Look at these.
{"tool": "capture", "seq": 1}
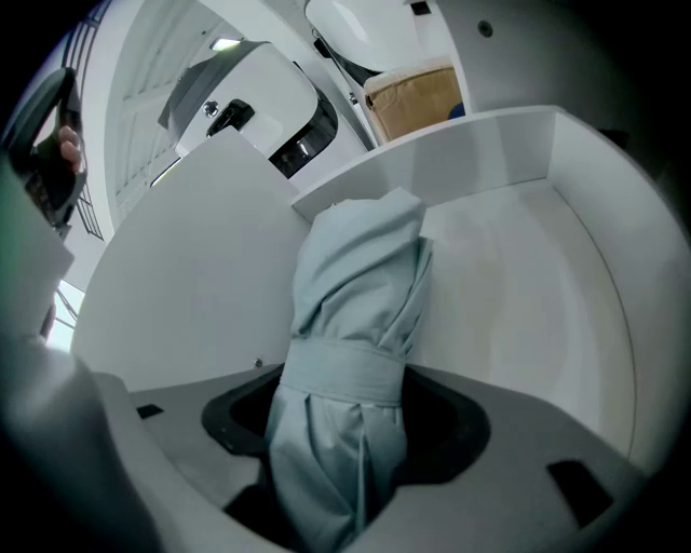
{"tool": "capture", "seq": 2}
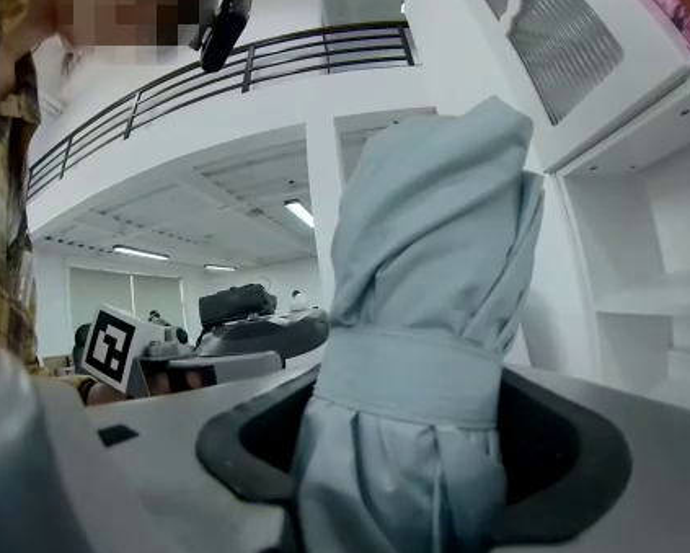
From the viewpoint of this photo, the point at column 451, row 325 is 79 millimeters away.
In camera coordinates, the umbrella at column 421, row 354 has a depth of 79 millimeters.
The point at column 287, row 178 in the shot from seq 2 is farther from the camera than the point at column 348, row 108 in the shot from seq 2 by 1298 millimeters.
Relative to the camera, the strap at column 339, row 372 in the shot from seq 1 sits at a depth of 60 millimeters.
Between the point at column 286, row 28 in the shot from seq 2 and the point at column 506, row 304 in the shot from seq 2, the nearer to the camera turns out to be the point at column 506, row 304 in the shot from seq 2.
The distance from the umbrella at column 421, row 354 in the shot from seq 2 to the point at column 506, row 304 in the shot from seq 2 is 37 millimeters.
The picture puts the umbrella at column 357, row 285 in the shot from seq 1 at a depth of 70 millimeters.
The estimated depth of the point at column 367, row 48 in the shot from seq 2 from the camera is 1764 millimeters.
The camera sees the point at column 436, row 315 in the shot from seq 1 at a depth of 124 millimeters.
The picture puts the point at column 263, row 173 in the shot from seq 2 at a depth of 2674 millimeters.
